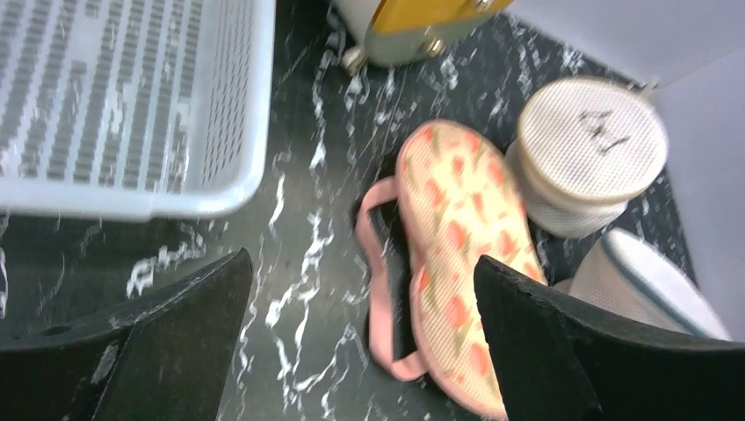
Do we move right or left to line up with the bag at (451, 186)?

right

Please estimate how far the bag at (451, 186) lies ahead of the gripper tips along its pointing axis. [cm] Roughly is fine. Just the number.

19

